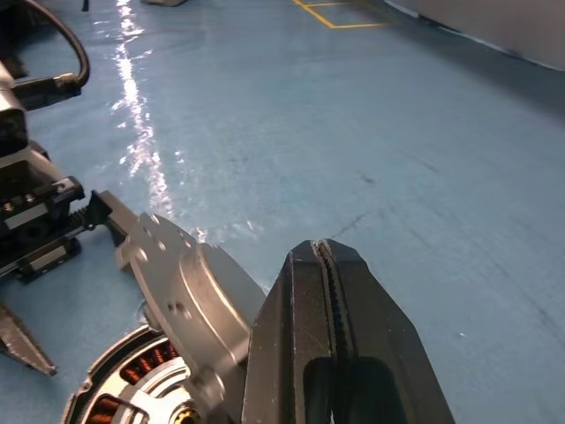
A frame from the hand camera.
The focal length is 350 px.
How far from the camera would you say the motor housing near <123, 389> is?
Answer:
0.143 m.
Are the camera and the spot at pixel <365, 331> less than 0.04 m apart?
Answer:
No.
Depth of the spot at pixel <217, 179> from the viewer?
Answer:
0.280 m.
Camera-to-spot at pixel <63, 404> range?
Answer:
0.161 m.
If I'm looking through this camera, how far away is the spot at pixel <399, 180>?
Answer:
0.281 m.
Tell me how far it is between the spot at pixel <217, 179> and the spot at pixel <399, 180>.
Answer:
0.146 m.
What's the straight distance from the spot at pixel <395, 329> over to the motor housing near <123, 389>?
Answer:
0.127 m.
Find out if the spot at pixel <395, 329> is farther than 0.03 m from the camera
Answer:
Yes.
